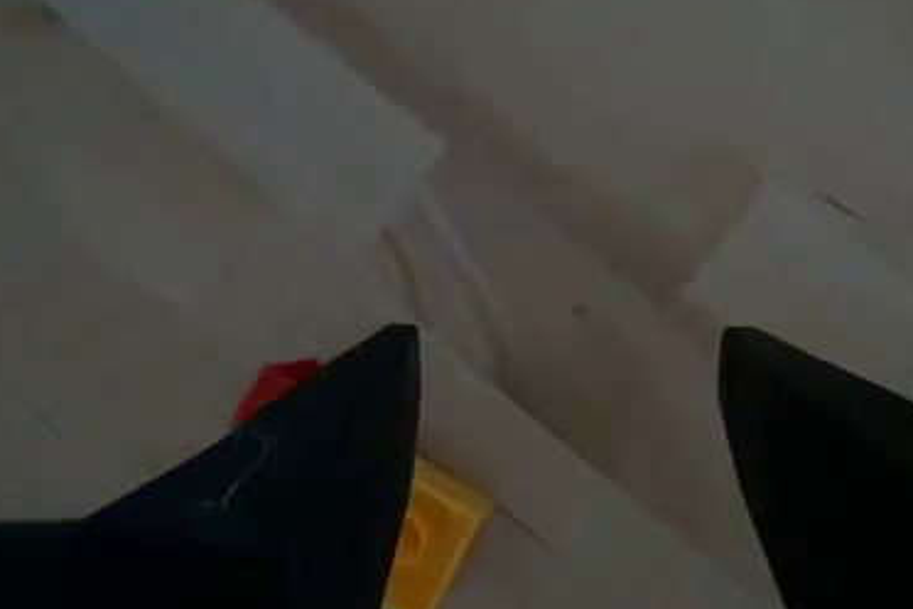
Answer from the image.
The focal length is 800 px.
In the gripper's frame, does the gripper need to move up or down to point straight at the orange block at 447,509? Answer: Down
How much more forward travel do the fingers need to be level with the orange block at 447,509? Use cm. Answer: About 6.7 cm
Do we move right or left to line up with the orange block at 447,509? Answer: Left
